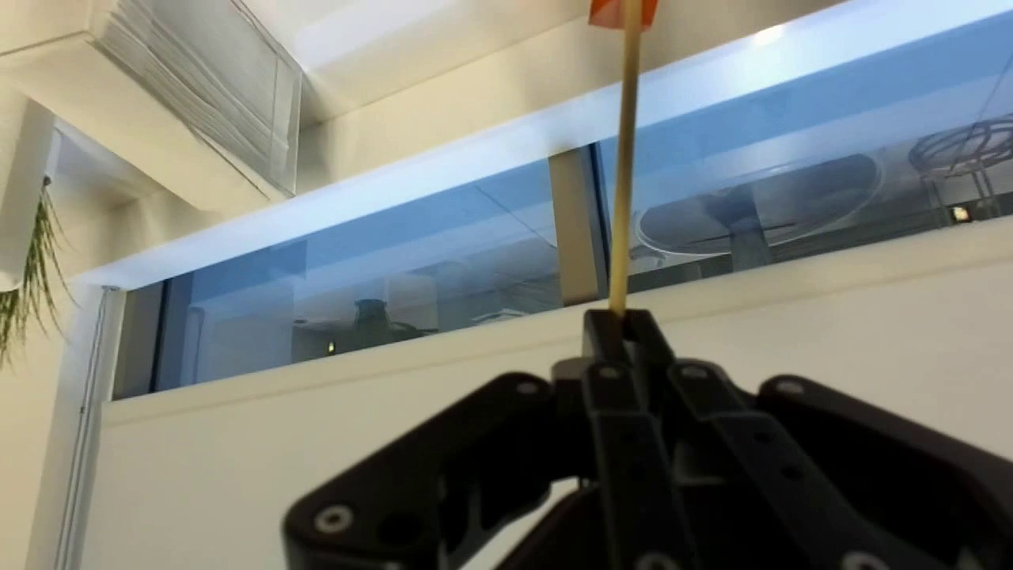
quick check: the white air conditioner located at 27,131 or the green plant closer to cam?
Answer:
Looks like the white air conditioner.
